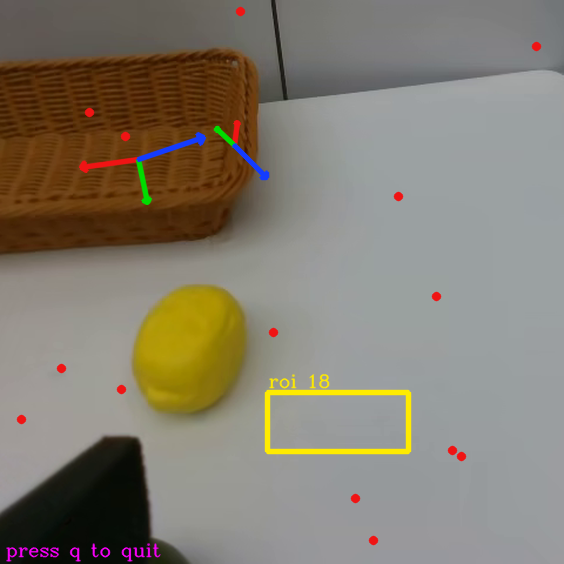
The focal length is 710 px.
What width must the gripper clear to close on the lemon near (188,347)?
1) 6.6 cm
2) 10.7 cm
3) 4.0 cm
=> 1) 6.6 cm
